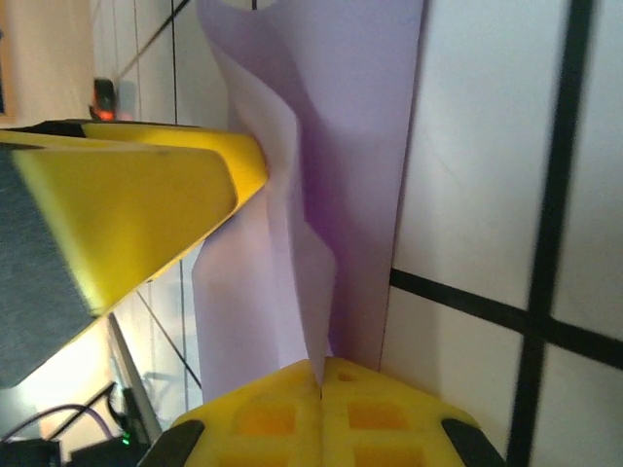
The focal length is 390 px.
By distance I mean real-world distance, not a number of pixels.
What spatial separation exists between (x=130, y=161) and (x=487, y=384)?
0.078 meters

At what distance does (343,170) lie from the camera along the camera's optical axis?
9.3 centimetres

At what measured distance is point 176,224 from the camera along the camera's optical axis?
8.2cm

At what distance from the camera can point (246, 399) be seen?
0.233 ft

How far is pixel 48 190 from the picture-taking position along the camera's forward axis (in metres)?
0.068

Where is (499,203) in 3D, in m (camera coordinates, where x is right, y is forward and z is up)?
(0.031, 0.062, 0.005)

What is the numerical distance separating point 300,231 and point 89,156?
0.052 meters

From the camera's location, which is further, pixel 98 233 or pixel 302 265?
pixel 302 265

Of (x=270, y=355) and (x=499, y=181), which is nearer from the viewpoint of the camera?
(x=499, y=181)

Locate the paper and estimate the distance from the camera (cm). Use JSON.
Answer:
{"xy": [341, 146], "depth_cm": 9.3}

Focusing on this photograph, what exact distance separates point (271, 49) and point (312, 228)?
0.179 ft

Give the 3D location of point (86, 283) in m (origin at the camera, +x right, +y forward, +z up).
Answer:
(-0.043, 0.073, -0.009)

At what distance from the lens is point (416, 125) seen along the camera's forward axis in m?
0.075

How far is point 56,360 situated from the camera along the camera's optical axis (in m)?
0.628

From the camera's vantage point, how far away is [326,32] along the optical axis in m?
0.093

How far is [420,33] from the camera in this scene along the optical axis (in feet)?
0.237

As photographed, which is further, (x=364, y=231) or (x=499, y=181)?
(x=364, y=231)

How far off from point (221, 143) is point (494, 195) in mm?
79
